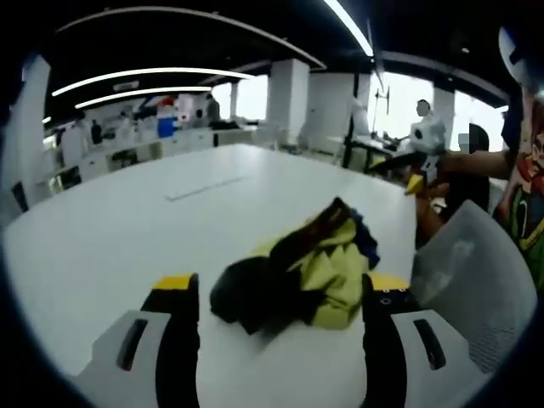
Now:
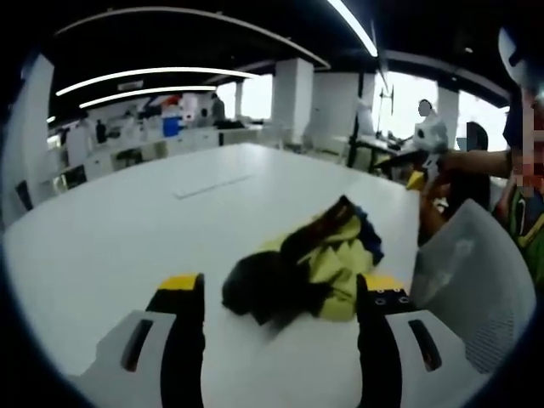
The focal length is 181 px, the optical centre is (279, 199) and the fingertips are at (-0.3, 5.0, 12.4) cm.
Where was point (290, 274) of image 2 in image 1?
[281, 281]
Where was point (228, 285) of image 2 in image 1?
[216, 292]
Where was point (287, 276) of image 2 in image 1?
[278, 283]
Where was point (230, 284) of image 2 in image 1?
[218, 291]
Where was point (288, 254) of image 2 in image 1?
[277, 261]
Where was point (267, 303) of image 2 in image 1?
[257, 312]
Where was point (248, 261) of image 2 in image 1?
[237, 267]
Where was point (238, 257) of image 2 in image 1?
[227, 264]
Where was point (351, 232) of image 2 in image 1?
[346, 235]
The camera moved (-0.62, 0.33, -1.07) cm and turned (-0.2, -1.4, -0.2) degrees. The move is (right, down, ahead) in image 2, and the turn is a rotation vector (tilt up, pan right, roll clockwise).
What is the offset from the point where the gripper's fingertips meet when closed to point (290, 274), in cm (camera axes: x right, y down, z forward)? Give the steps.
Same point in image 1: (281, 281)
Lens distortion: small
Corrected for the turn = (281, 281) rotated by (0.2, 1.4, 0.2) degrees = (285, 280)
Parallax in y = 280 - 274 = 6 px, too small to triangulate
Estimated depth: about 19.8 cm
Right of the camera: about 1.3 cm
Down from the camera: about 8.6 cm
Offset = (right, down, depth) - fingertips = (1.3, 8.6, 19.8) - (-0.3, 5.0, 12.4) = (1.6, 3.6, 7.4) cm
Between the fingers? no
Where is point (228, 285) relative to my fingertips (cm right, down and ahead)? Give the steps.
Same point in image 1: (216, 292)
Lens distortion: too large to triangulate
Estimated depth: about 18.8 cm
Right of the camera: about -5.9 cm
Down from the camera: about 9.9 cm
Offset = (right, down, depth) - fingertips = (-5.9, 9.9, 18.8) - (-0.3, 5.0, 12.4) = (-5.6, 4.9, 6.4) cm
Between the fingers? no
